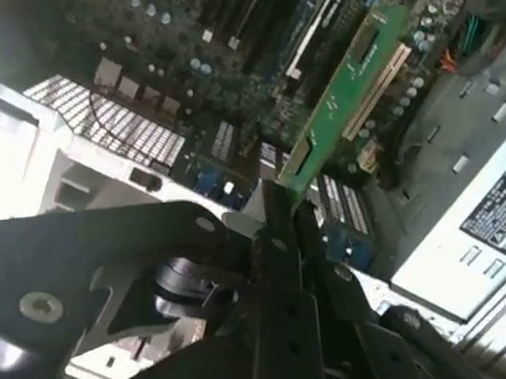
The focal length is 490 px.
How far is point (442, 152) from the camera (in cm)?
34.5
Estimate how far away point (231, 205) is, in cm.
34.1
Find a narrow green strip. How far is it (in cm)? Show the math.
Position in the image: (344, 82)
Edges: (291, 191), (397, 5)
Apparent size = √((397 - 291)² + (191 - 5)²) = 214 px
True size ≈ 6.5 cm
Distance = focal length × true size / apparent size = 490 × 6.5 / 214 = 14.9 cm
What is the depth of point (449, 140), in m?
0.341
